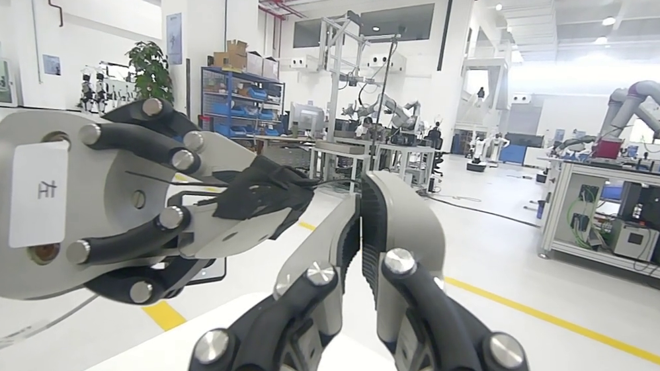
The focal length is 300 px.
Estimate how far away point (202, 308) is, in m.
1.559
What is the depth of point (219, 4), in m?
4.755
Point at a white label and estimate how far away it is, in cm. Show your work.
Location: (38, 194)
Edge pixels: (36, 244), (41, 143)
Span in pixels = √((41 − 36)² + (244 − 143)²) = 101 px
Real span ≈ 3.9 cm
Depth = focal length × real span / span in pixels = 300 × 3.9 / 101 = 11.6 cm
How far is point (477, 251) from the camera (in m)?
2.787
